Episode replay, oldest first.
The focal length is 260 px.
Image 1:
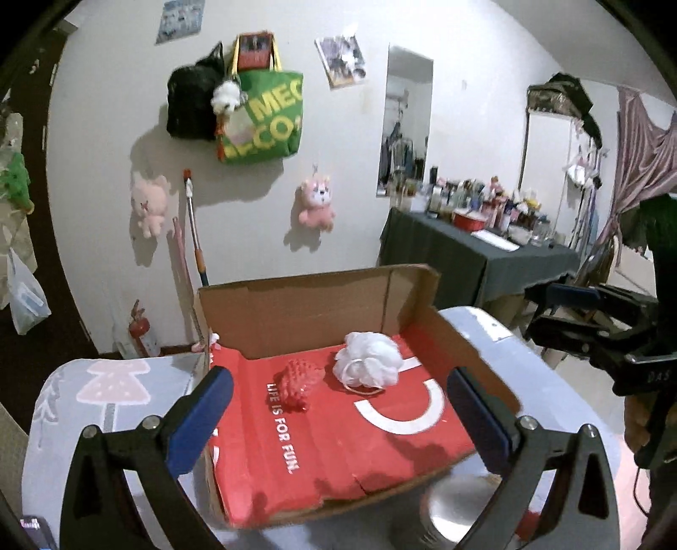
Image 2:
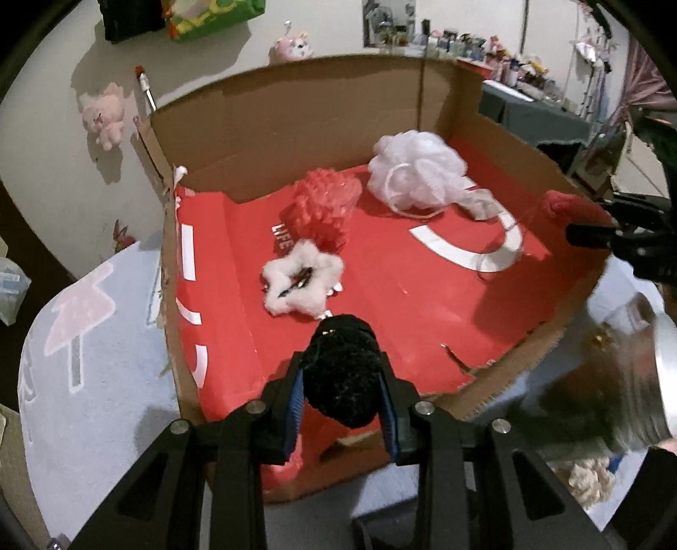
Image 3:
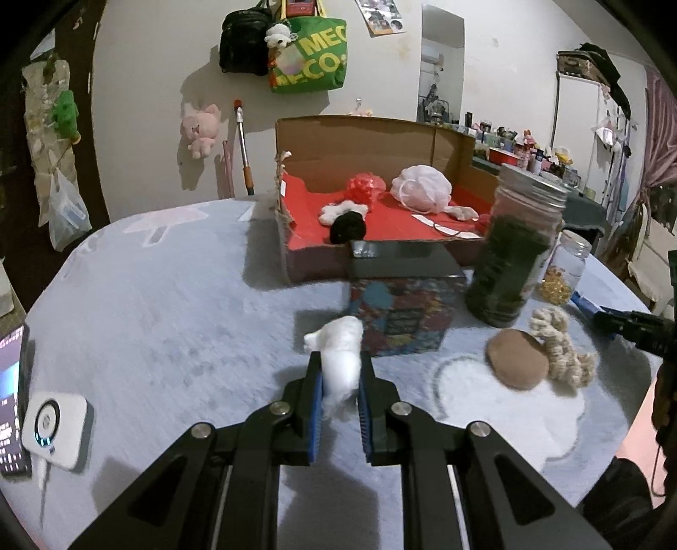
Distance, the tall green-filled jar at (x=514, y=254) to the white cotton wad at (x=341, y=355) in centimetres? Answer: I get 14.6 cm.
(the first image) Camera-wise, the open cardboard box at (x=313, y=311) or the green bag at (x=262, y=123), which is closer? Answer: The open cardboard box is closer.
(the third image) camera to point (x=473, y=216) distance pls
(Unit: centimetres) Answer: Roughly 35.5 cm from the viewpoint.
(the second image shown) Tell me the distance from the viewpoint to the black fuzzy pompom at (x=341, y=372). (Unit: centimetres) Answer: 9.3 cm.
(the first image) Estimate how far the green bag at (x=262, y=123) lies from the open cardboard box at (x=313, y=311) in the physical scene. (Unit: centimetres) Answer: Somewhere around 76.0 cm.
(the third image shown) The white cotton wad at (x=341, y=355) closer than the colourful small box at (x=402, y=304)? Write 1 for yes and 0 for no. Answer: 1
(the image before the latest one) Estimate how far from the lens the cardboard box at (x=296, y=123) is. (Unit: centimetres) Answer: About 21.1 cm.
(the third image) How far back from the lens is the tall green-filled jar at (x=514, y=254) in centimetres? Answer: Approximately 15.6 cm.
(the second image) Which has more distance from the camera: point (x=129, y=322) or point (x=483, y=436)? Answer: Point (x=129, y=322), it's more distant.
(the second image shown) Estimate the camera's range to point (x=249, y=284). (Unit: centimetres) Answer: Maybe 19.2 cm.
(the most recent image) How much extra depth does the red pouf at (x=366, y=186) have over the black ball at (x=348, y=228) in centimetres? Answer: Approximately 7.2 cm.
